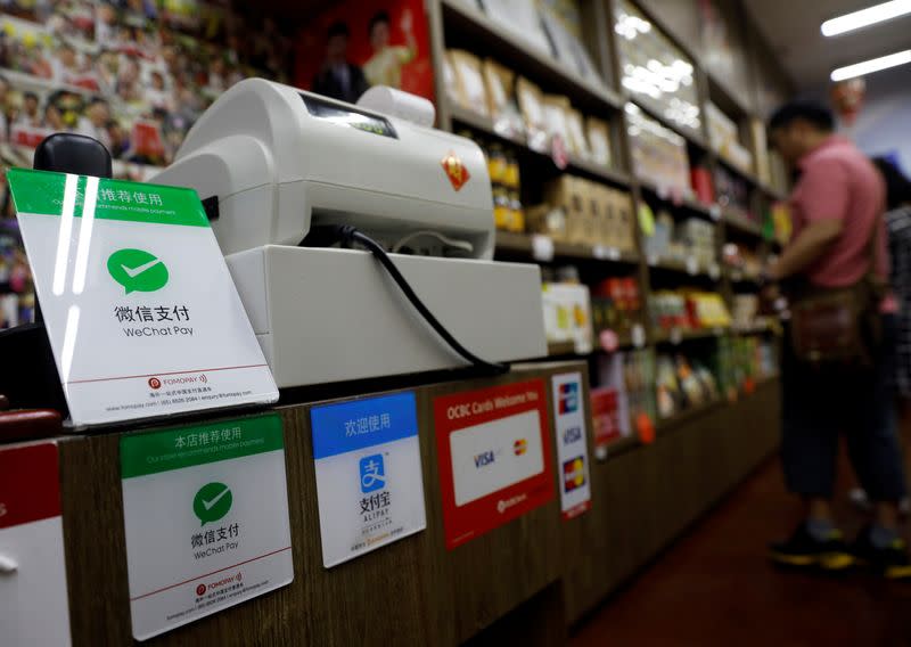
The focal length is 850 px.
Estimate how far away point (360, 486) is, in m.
0.849
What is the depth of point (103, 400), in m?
0.719
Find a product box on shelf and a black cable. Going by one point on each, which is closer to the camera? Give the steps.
Product box on shelf: pixel (567, 314), depth ≈ 175.9 cm
Black cable: pixel (404, 286), depth ≈ 88.5 cm
Compare the depths: 88.5 < 175.9
Closer: black cable
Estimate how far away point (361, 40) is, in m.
1.555
